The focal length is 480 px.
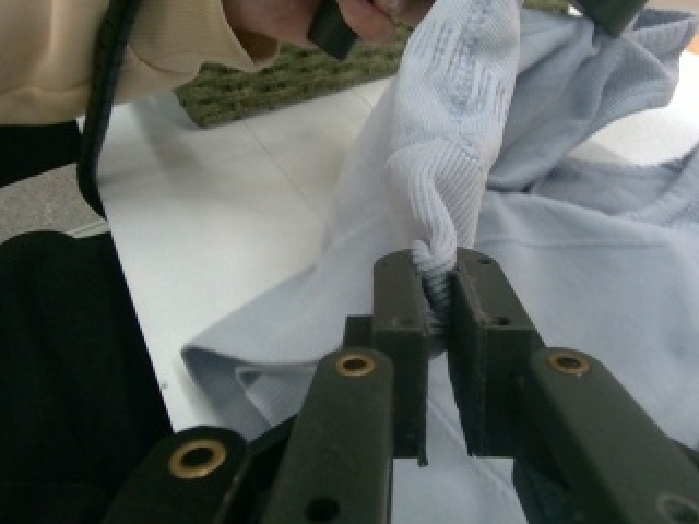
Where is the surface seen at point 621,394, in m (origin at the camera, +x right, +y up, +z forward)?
(0.036, -0.018, 0.060)

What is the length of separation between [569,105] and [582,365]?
210 mm

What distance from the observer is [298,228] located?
0.920 feet

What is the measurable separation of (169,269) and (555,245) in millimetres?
204

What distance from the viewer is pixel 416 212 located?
0.114m

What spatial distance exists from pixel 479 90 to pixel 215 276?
168mm

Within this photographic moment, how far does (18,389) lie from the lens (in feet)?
0.961

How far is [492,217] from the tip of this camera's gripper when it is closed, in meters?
0.146

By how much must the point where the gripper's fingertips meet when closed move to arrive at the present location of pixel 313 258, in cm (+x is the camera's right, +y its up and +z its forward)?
(-3.7, 0.8, 15.2)

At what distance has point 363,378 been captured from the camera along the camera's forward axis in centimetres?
6.7

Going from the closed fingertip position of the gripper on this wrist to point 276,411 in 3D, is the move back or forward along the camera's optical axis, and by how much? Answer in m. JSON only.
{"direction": "forward", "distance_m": 0.087}

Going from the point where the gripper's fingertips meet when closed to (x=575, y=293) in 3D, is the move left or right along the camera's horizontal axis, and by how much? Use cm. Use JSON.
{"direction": "right", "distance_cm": 8.9}

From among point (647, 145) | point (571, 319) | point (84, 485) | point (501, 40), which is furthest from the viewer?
point (647, 145)

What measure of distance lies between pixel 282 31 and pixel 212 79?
120 mm

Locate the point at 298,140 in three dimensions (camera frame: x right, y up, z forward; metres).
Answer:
(-0.036, 0.087, 0.343)

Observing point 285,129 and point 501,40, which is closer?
point 501,40

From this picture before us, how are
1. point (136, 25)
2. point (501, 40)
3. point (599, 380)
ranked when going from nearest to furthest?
point (599, 380), point (501, 40), point (136, 25)

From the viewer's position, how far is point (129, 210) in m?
0.300

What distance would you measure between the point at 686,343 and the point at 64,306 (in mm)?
371

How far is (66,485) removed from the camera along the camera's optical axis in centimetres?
27.8

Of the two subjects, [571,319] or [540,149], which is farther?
[540,149]

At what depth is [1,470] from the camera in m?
0.260

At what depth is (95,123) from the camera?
0.270m

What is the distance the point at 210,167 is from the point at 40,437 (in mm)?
188

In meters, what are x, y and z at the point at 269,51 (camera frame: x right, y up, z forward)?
(-0.042, 0.113, 0.258)

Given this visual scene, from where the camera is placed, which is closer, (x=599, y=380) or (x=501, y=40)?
(x=599, y=380)

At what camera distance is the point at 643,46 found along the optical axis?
225mm
